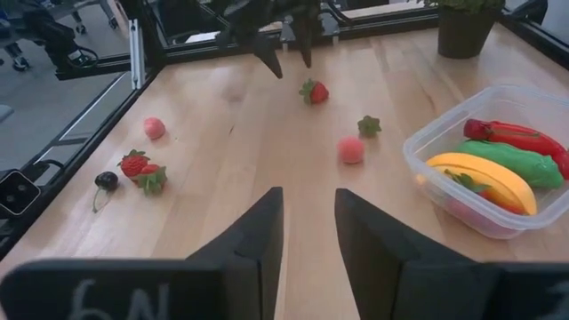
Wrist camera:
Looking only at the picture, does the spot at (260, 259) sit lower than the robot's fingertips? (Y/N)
Y.
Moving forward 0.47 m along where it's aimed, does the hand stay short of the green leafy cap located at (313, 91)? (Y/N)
N.
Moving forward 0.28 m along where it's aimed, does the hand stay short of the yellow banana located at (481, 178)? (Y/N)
N.
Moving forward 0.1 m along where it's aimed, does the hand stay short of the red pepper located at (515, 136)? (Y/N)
Y.
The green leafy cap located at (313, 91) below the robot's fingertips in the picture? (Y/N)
N.
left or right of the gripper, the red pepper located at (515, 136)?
The answer is right.
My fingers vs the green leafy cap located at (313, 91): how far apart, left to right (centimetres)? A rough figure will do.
Best guess: 4 cm to the right.
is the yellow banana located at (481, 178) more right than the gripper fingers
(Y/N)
Y.
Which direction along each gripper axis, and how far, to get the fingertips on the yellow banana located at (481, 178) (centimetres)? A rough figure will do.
Move the gripper 17 cm to the right, 5 cm down and 14 cm forward.
